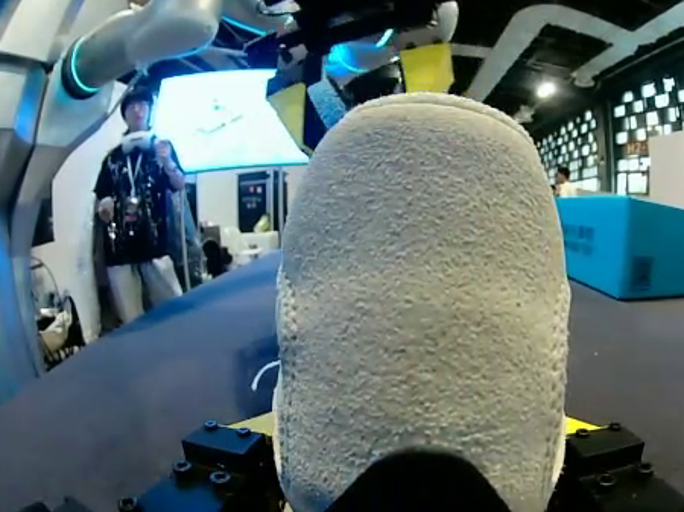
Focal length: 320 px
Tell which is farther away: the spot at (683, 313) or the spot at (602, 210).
spot at (602, 210)
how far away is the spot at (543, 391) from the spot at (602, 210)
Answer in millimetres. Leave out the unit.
446
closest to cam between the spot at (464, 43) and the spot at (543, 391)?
spot at (543, 391)
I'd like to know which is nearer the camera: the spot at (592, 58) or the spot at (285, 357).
spot at (285, 357)
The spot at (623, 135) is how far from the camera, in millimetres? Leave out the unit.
4067
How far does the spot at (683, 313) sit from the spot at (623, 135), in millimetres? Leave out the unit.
6676
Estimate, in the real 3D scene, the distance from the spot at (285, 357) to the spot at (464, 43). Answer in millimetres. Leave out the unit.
6593
